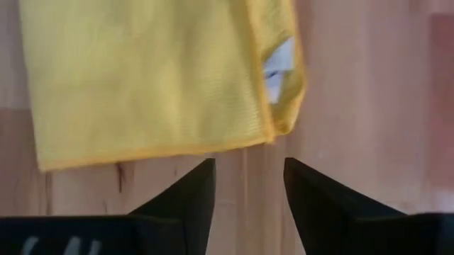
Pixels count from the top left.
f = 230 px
### To point the jaws dead-on at the small white care label seen at x=278, y=64, how much should they move horizontally and vertically in the end effector's frame?
About 1.9 centimetres right and 4.3 centimetres up.

### Please say distance from gripper finger tip until the cloth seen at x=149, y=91.
I estimate 7.5 centimetres.

### How far to go forward till I'm level with the small white care label seen at x=278, y=64?
About 4.8 centimetres along the axis.

